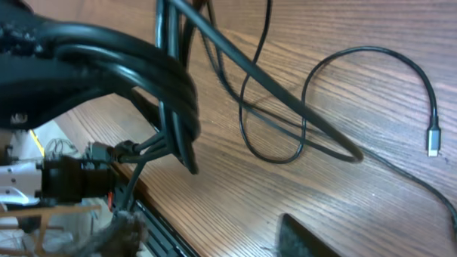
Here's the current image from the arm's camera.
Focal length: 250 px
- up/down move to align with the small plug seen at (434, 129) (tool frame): down: 3 centimetres
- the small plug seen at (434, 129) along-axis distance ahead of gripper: 17 centimetres
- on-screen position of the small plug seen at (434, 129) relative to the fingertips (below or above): above
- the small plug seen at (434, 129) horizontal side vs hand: right
